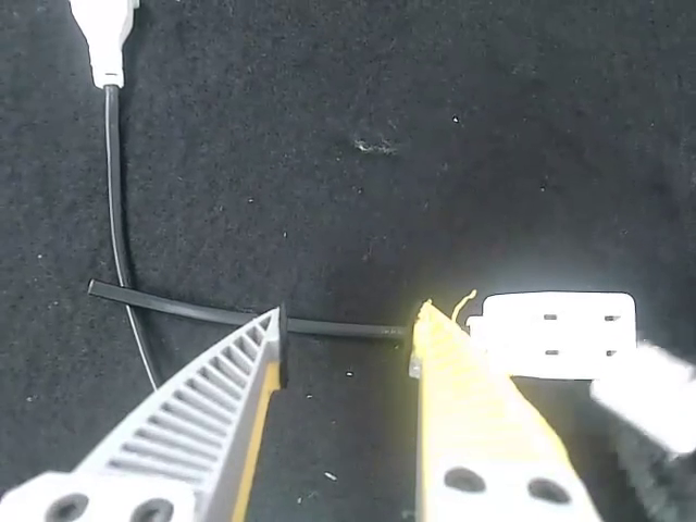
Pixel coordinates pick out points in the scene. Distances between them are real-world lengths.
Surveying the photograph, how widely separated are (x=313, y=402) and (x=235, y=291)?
0.047m

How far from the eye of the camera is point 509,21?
206 millimetres

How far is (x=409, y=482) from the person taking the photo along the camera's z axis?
0.170 meters

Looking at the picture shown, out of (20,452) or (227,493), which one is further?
(20,452)

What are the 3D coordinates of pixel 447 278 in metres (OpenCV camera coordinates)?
(0.042, 0.009, 0.184)

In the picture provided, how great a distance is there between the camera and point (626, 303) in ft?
0.555

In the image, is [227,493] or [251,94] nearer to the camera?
[227,493]

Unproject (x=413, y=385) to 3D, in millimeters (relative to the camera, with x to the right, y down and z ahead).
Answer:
(28, 46, 176)

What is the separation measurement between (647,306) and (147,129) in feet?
0.653

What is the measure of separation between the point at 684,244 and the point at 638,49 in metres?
0.085

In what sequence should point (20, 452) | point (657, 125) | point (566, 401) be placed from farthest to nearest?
point (657, 125) > point (566, 401) > point (20, 452)

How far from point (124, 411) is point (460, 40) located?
188 mm

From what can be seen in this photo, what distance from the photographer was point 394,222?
185mm

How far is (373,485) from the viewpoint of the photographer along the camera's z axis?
6.65 inches

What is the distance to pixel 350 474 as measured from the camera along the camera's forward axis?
0.554 feet

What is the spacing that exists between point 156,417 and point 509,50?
192mm

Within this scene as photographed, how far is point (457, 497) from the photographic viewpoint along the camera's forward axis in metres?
0.073

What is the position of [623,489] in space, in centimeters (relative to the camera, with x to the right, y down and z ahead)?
(10.2, 8.4, 17.6)

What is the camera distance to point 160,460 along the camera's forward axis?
77 millimetres

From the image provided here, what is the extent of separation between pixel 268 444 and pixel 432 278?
0.268 feet

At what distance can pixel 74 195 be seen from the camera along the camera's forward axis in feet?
0.570

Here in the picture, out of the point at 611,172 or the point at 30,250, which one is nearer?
the point at 30,250

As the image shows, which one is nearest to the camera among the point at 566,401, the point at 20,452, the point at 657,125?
the point at 20,452
